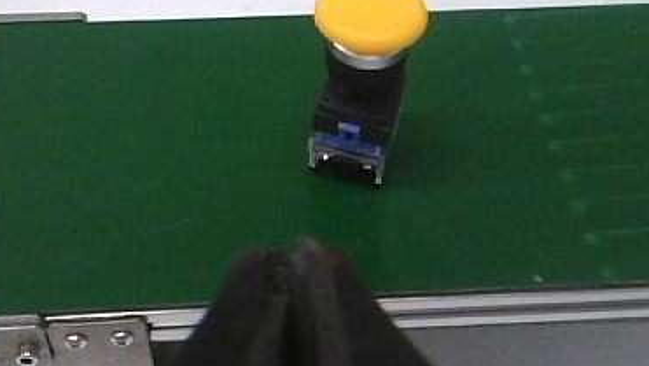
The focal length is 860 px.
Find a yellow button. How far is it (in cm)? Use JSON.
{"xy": [369, 13], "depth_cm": 28.5}
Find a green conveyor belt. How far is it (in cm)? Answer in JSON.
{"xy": [63, 167], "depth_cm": 33.6}
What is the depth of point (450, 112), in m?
0.360
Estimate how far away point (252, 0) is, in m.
0.510
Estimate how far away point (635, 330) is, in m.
0.369
